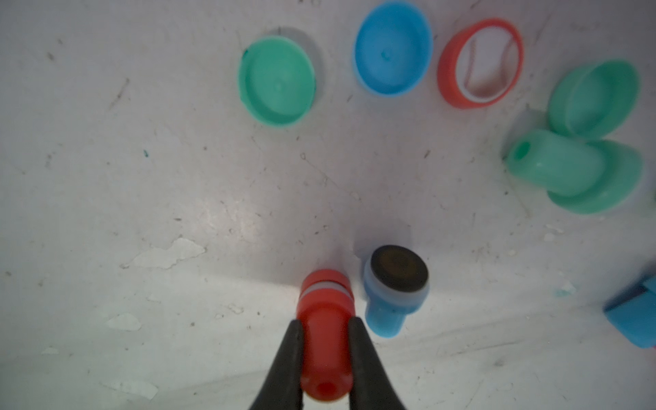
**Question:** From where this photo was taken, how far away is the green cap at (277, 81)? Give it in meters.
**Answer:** approximately 0.083 meters

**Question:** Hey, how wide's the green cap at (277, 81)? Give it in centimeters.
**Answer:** approximately 2.7 centimeters

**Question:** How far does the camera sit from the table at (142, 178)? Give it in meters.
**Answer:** approximately 0.094 meters

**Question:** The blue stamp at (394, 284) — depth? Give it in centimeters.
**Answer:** approximately 9.5 centimeters

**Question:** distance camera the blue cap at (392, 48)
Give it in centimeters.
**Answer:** approximately 8.1 centimeters

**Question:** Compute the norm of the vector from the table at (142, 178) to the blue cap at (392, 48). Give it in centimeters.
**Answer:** approximately 10.8 centimeters

